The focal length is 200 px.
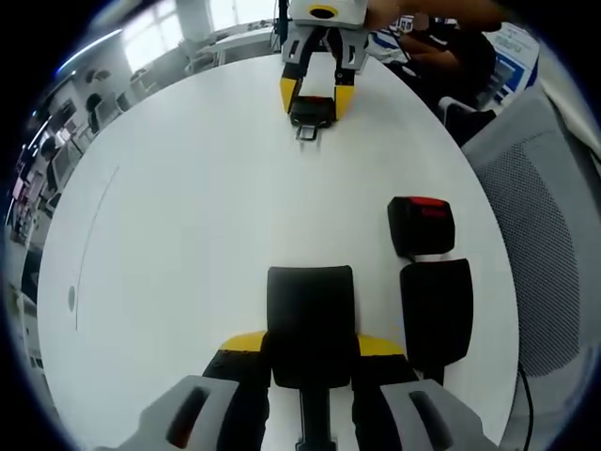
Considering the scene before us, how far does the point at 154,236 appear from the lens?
15.5cm

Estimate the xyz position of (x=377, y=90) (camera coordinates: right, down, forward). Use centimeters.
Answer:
(11.9, -25.4, 25.6)

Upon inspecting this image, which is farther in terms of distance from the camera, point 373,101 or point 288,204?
point 373,101

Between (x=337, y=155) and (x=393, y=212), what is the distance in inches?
3.41

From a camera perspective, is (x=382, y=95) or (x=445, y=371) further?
(x=382, y=95)

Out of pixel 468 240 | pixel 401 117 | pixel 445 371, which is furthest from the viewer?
pixel 401 117

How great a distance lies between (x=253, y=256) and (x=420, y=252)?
12.4cm

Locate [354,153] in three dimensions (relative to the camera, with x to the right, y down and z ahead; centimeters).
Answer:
(4.7, -8.7, 18.7)

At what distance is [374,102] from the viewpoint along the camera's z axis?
0.770 ft

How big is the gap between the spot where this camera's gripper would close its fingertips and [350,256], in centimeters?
6.1

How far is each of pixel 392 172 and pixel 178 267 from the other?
0.216 metres

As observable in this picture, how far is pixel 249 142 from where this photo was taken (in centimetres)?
19.7

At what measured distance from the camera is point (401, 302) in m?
0.131

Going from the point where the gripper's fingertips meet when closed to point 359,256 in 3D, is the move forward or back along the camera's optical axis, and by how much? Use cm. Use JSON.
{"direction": "forward", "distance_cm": 3.0}

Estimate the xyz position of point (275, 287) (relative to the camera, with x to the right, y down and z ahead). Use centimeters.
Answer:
(-1.8, 2.7, 10.5)

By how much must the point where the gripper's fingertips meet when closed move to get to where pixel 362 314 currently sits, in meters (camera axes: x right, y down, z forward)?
(0.034, -0.006, 0.013)

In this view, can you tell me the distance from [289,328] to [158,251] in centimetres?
14.6

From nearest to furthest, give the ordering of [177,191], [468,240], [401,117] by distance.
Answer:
1. [468,240]
2. [177,191]
3. [401,117]

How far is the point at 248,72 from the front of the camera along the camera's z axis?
11.98 inches

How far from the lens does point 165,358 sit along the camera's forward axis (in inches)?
4.39

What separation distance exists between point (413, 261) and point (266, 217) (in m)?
0.125

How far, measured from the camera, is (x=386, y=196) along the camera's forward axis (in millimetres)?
166

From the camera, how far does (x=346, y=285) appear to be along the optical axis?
0.105 m

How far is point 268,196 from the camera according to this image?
0.167m

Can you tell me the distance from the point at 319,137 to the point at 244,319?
19.0 centimetres

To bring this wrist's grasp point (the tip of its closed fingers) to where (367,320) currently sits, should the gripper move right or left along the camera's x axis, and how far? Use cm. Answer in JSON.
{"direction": "right", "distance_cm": 3.8}
